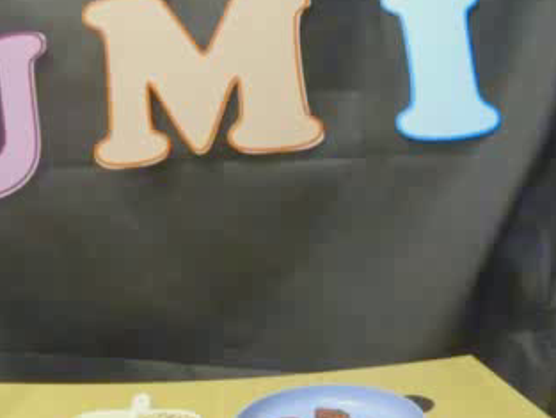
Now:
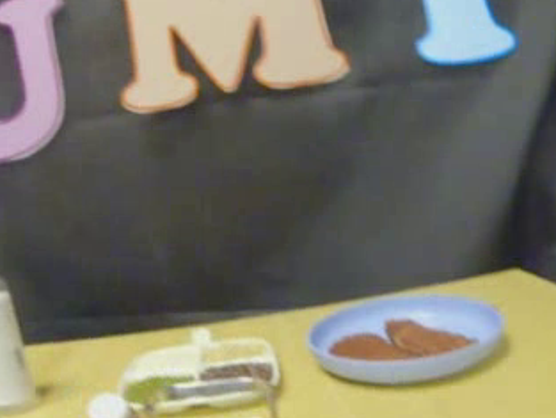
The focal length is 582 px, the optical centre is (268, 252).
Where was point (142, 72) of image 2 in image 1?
[116, 127]
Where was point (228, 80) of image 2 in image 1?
[200, 142]
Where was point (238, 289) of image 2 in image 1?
[194, 345]
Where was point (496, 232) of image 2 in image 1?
[458, 314]
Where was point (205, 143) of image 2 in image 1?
[174, 201]
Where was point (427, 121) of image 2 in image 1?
[399, 197]
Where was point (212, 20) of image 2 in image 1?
[190, 79]
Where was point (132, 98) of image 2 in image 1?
[104, 154]
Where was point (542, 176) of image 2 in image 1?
[511, 263]
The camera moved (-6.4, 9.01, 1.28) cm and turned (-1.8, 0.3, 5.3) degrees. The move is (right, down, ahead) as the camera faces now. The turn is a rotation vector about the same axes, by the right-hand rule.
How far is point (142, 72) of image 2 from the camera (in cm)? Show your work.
Same point in image 1: (116, 127)
Lens distortion: too large to triangulate
Depth by eye ≈ 86.8 cm
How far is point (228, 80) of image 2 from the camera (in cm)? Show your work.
Same point in image 1: (200, 142)
Lens distortion: too large to triangulate
Depth by eye ≈ 87.2 cm
